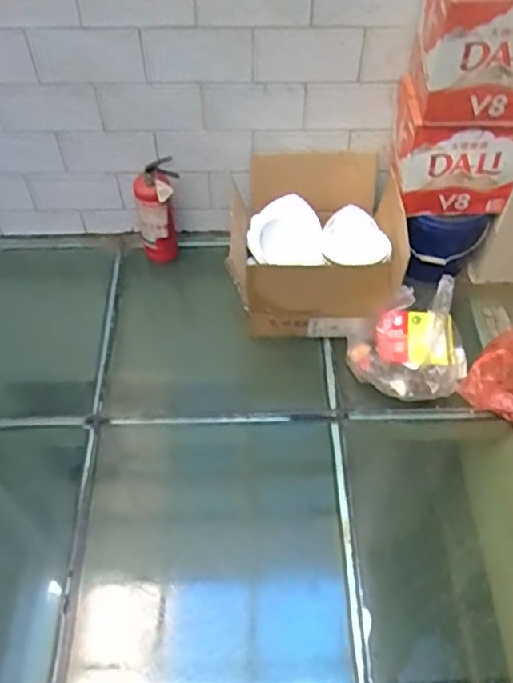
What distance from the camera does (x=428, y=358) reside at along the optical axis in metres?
1.65

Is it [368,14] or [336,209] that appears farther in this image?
[336,209]

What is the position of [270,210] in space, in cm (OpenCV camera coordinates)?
(4.2, -40.0, 189.7)

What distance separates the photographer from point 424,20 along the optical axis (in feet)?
4.99

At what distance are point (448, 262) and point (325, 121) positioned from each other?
56.3 cm

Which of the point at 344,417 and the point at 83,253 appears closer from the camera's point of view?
the point at 344,417

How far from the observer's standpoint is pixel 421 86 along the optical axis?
1567 mm

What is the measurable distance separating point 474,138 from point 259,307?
71.8 cm

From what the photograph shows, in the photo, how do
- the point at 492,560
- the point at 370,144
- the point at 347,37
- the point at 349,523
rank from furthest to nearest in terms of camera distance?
the point at 492,560 → the point at 370,144 → the point at 347,37 → the point at 349,523

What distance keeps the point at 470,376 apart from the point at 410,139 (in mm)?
648

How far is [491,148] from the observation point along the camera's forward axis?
1627 millimetres

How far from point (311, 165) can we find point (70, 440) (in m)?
1.09

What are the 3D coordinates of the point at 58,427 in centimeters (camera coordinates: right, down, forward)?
(-54.9, 23.9, 168.1)

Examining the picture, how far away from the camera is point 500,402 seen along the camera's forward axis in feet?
5.39

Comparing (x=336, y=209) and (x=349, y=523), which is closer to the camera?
(x=349, y=523)

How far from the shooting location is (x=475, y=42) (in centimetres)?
139.2

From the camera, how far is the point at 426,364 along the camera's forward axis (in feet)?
5.39

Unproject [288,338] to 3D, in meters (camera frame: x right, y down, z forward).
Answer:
(0.097, -0.008, 1.847)

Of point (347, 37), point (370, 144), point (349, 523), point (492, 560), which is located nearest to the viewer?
point (349, 523)

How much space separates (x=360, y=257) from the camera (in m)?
1.73

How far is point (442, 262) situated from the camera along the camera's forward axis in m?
1.88

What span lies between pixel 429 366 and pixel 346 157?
0.70 m

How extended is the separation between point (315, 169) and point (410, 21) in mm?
474
